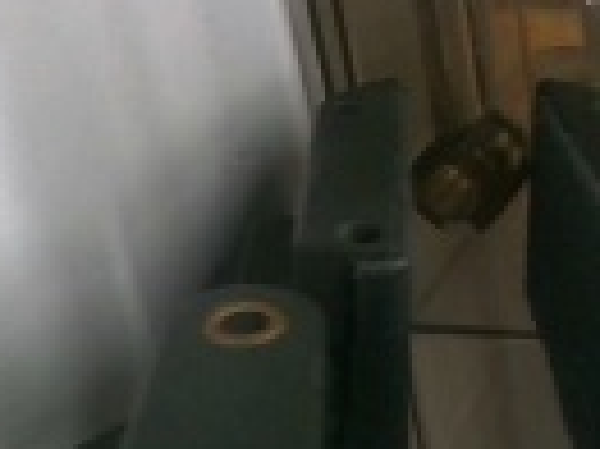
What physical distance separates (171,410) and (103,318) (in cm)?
2.7

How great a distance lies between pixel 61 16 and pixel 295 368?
0.035 metres

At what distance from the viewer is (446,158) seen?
9.3 cm

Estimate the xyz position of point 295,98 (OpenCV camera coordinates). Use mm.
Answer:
(0, -12, 97)

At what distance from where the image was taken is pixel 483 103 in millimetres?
94

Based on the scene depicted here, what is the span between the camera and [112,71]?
84 millimetres

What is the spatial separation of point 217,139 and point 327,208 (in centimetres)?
2.4

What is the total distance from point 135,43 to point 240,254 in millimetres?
20

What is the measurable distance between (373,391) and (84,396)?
0.083 feet

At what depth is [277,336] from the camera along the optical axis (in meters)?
0.066

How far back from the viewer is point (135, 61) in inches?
3.40

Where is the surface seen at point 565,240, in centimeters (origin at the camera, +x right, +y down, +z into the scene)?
(2.1, 0.1, 8.0)

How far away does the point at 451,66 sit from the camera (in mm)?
93

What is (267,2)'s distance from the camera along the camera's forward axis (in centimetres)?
9.2

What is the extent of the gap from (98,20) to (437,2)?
3.1cm

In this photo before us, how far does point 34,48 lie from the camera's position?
7.6cm

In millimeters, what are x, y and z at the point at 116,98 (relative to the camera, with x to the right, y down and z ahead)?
(-15, -11, 85)

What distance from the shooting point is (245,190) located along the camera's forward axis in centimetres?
9.2
